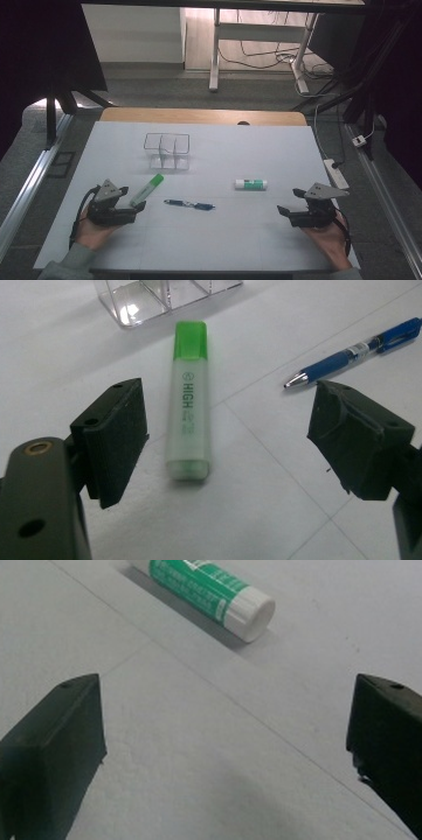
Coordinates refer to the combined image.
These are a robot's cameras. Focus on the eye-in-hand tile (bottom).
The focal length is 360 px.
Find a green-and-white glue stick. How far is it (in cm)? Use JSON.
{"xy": [198, 582], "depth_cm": 18.6}
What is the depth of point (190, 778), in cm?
14.7
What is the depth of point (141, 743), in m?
0.156
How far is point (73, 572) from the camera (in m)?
0.225
